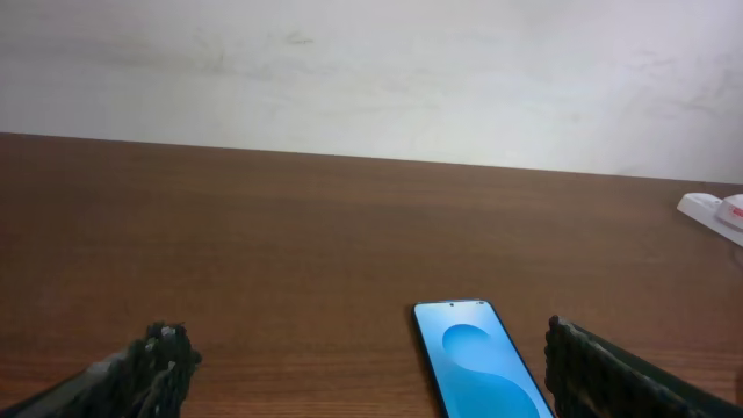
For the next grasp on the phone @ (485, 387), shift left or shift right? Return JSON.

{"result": "right"}

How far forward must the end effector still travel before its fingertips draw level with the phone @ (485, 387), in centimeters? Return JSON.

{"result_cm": 11.7}

